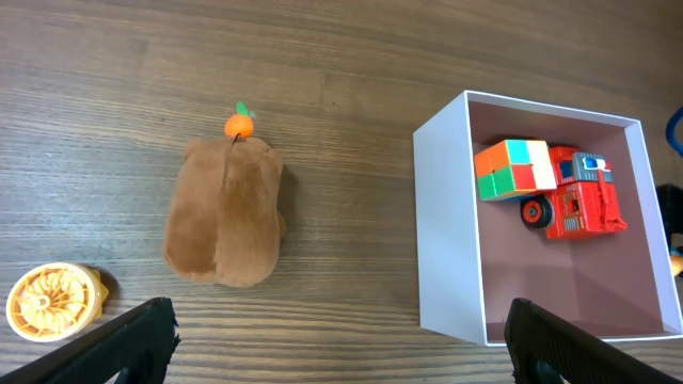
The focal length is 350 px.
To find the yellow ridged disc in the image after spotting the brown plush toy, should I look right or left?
left
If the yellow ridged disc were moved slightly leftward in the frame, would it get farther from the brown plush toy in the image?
yes
